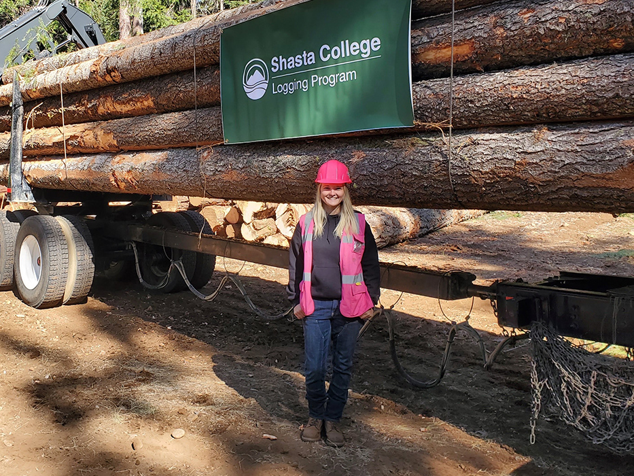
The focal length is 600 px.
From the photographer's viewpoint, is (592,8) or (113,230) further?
(113,230)

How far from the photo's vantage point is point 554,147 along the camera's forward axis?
3.43 metres

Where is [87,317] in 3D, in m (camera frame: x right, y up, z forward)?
(-2.76, -0.96, 7.18)

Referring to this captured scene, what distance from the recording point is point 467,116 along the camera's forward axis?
384 centimetres

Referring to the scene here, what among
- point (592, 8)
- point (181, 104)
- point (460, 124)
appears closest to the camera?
point (592, 8)

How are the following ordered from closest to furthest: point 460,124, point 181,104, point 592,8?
1. point 592,8
2. point 460,124
3. point 181,104

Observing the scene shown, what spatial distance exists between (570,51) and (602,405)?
2028 mm

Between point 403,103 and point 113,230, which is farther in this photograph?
point 113,230

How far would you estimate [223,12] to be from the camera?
227 inches

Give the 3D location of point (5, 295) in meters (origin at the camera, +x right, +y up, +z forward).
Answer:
(-4.28, -0.79, 8.21)

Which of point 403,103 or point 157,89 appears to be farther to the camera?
point 157,89

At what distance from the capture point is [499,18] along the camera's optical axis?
3.63 metres

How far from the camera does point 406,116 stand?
4.04m

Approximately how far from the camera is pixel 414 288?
4640mm

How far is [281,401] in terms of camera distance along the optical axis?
489cm

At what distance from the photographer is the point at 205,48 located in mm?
5497

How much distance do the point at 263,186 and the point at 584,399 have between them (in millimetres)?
2943

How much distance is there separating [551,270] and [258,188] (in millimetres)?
6357

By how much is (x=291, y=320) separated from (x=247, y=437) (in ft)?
9.63

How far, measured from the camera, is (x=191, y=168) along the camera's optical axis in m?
5.77

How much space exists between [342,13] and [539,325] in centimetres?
250

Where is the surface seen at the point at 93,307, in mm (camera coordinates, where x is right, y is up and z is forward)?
(-2877, -888, 7693)

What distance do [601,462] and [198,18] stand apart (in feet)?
17.0
